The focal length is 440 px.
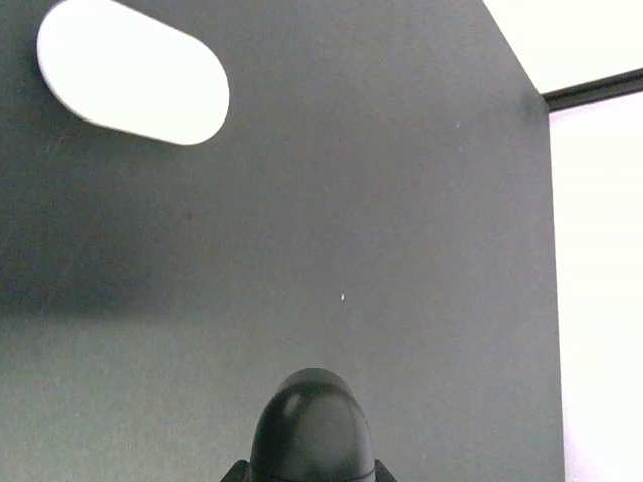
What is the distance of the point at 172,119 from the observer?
0.157 meters

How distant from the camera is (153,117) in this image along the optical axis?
15.2cm

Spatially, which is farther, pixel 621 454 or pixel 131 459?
pixel 621 454

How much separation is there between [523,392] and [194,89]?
519 millimetres

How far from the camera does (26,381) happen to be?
0.128m

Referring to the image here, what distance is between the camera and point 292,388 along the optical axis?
0.359ft

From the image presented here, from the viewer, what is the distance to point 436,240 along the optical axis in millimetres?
362

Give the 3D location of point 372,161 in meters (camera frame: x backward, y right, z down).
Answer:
(-0.293, 0.033, -0.053)

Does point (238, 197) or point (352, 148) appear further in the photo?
point (352, 148)

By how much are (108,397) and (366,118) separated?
0.223 metres

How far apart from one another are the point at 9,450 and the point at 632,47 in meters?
0.840

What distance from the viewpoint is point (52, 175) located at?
138 mm

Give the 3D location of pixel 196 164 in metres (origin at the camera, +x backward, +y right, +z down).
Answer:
(-0.182, -0.053, -0.032)

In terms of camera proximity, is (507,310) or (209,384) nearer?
(209,384)

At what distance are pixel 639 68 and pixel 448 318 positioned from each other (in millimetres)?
618

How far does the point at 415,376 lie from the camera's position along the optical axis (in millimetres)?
317

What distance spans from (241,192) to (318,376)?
0.110m

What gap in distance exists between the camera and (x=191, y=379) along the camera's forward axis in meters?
0.173

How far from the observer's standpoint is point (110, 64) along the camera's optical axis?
0.138 metres

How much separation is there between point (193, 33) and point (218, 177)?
62mm

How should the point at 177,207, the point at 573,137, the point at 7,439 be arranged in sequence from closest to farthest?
1. the point at 7,439
2. the point at 177,207
3. the point at 573,137

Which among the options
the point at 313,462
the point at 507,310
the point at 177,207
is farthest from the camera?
the point at 507,310

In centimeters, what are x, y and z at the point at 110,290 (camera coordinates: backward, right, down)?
(-15.0, -7.4, 1.7)
